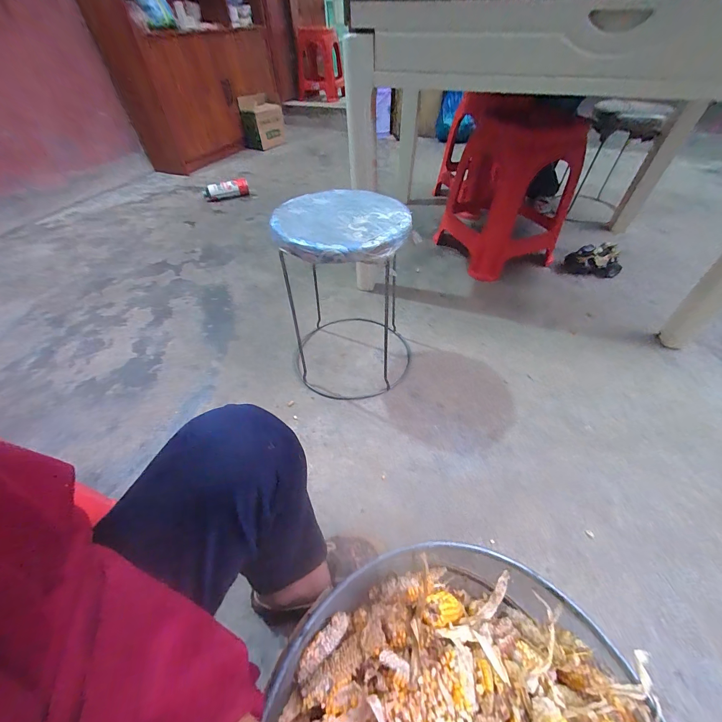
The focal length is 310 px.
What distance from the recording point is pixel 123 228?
1.576m

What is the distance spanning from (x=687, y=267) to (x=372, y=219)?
1.487 metres

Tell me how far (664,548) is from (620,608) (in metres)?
0.175

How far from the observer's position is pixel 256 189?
77.04 inches

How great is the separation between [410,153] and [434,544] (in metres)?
1.791

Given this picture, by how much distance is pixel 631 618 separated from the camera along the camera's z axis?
1.793ft

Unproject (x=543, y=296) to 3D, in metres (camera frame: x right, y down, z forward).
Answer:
(0.678, -0.239, 1.165)

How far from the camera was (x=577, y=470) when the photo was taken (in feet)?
2.389

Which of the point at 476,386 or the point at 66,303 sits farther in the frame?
the point at 66,303

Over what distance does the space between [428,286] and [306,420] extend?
0.736 m

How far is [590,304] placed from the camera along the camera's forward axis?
1.135 m

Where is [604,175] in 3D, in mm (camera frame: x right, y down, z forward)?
(1259, -957, 1621)

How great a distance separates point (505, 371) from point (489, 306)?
0.311m

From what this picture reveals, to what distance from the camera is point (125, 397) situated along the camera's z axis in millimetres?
884

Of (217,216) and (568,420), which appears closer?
(568,420)

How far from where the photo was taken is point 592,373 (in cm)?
92.8

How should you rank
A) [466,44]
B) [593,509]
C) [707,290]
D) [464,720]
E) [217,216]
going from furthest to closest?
1. [217,216]
2. [707,290]
3. [466,44]
4. [593,509]
5. [464,720]

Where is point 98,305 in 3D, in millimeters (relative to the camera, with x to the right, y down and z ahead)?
(-982, -209, 1174)

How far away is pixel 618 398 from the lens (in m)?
0.868

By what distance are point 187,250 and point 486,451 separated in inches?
60.59

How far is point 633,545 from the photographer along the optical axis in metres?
0.631

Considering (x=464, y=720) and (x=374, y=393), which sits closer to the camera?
(x=464, y=720)

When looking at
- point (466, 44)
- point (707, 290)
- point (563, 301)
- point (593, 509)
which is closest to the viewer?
point (593, 509)
